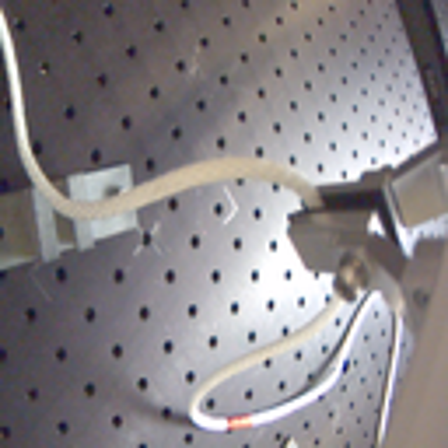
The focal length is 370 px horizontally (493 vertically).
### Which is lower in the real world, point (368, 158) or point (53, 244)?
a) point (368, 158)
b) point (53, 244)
a)

